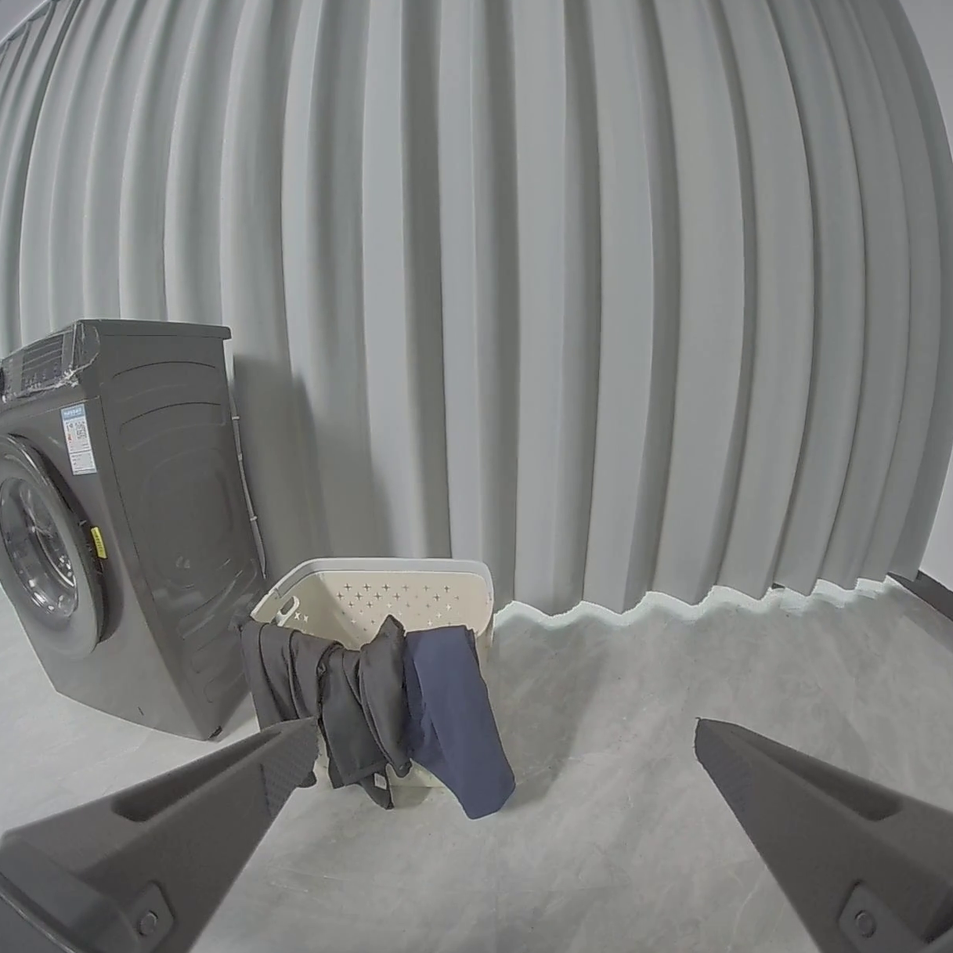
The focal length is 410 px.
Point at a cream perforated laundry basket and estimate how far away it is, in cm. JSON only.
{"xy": [342, 601], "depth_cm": 78.5}
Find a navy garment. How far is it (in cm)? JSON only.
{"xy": [452, 727], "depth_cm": 50.1}
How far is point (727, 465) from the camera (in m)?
0.997
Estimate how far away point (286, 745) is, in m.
0.090
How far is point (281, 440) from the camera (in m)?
1.023
